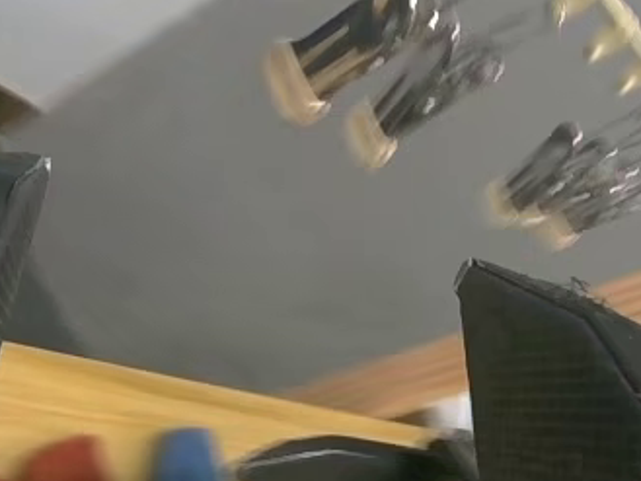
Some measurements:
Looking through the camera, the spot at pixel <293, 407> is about 46.2 centimetres away.
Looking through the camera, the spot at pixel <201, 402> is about 41.0 centimetres away.
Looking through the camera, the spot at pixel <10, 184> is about 7.7 centimetres away.
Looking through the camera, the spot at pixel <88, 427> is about 34.6 centimetres away.
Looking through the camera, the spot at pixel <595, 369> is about 7.9 centimetres away.
